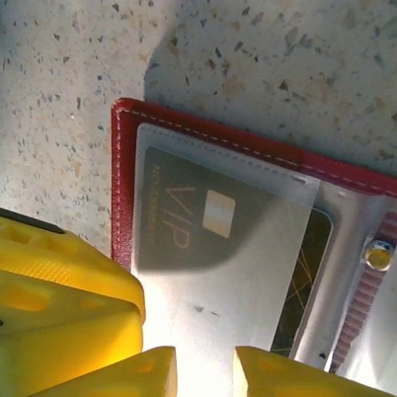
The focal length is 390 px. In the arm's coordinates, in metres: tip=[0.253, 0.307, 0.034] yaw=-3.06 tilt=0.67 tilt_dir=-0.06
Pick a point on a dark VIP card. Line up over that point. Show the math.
Dark VIP card: at (188, 213)
Where the gripper would land: (243, 330)
Gap right in the image ≈ -0.018 m
Gap up in the image ≈ 0.030 m
Image right, in the arm's axes = (cos(yaw), sin(yaw)) = (cos(-3.06), sin(-3.06)) = (-0.997, -0.082)
Image up, in the arm's axes = (-sin(yaw), cos(yaw)) = (0.082, -0.997)
Move = gap right × image right + gap up × image up = -0.018 × (-0.997, -0.082) + 0.030 × (0.082, -0.997) = (0.020, -0.028) m
Goal = tip + move = (0.253, 0.307) + (0.020, -0.028) = (0.273, 0.279) m
Distance to move = √(0.020² + (-0.028)²) = 0.034 m
Lined up to begin with (within 0.02 m)? 0.034 ≥ 0.02, so no
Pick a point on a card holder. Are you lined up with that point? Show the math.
Card holder: at (122, 169)
Where the gripper would land: (243, 330)
Gap right in the image ≈ -0.046 m
Gap up in the image ≈ 0.038 m
Image right, in the arm's axes = (cos(yaw), sin(yaw)) = (cos(-3.06), sin(-3.06)) = (-0.997, -0.082)
Image up, in the arm's axes = (-sin(yaw), cos(yaw)) = (0.082, -0.997)
Move = gap right × image right + gap up × image up = -0.046 × (-0.997, -0.082) + 0.038 × (0.082, -0.997) = (0.049, -0.034) m
Goal = tip + move = (0.253, 0.307) + (0.049, -0.034) = (0.302, 0.273) m
Distance to move = √(0.049² + (-0.034)²) = 0.060 m
Lined up (within 0.02 m)? 0.060 ≥ 0.02, so no
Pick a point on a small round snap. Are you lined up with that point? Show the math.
Small round snap: at (380, 258)
Where the gripper would land: (243, 330)
Gap right in the image ≈ 0.031 m
Gap up in the image ≈ 0.030 m
Image right, in the arm's axes = (cos(yaw), sin(yaw)) = (cos(-3.06), sin(-3.06)) = (-0.997, -0.082)
Image up, in the arm's axes = (-sin(yaw), cos(yaw)) = (0.082, -0.997)
Move = gap right × image right + gap up × image up = 0.031 × (-0.997, -0.082) + 0.030 × (0.082, -0.997) = (-0.028, -0.032) m
Goal = tip + move = (0.253, 0.307) + (-0.028, -0.032) = (0.225, 0.275) m
Distance to move = √((-0.028)² + (-0.032)²) = 0.043 m
Lined up (within 0.02 m)? 0.043 ≥ 0.02, so no
